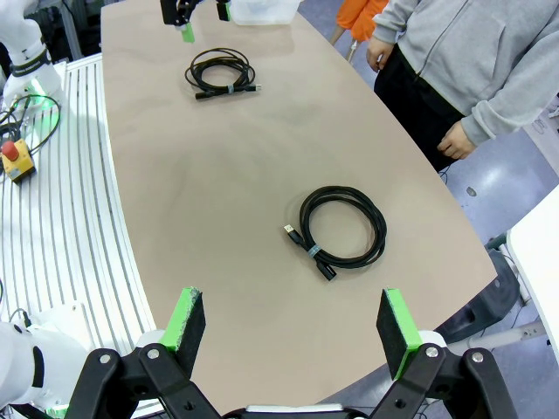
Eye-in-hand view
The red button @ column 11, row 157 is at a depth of 54.6cm.
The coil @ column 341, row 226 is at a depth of 51.8cm.
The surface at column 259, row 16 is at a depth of 73.9cm.
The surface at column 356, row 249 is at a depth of 50.2cm.
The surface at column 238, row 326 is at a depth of 41.8cm.
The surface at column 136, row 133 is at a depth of 53.9cm.
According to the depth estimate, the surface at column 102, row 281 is 54.4cm from the camera.
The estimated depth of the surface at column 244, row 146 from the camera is 56.1cm.
